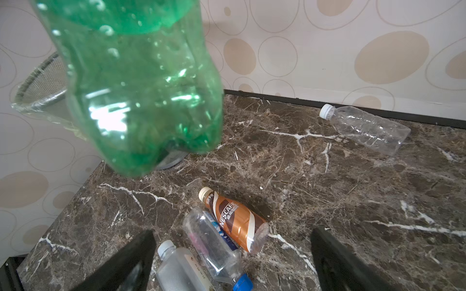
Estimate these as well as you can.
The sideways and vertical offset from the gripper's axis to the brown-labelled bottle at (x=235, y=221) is 0.8 centimeters to the right and 15.8 centimeters down.
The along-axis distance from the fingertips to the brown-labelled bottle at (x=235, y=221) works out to 13.8 centimeters.
